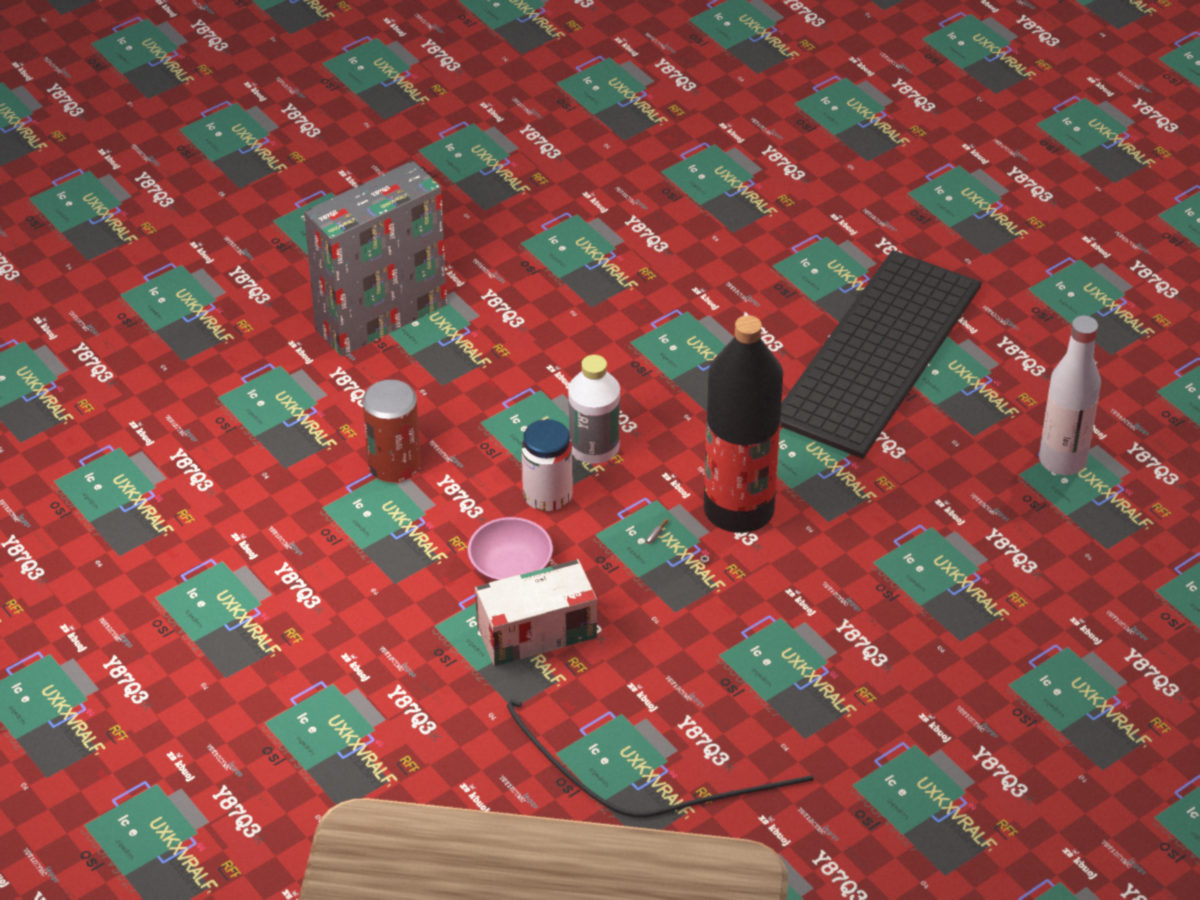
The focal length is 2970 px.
the depth at the bottle at x=594, y=412? Answer in a sentence. Answer: It's roughly 3.64 m from the lens.
How far away does the can at x=391, y=430 sit from the point where this was shot? Tell me briefly. Answer: Depth: 3.61 m.
At what distance from the camera does the bowl at x=509, y=548 appear? Answer in a sentence. Answer: It's 3.60 m away.
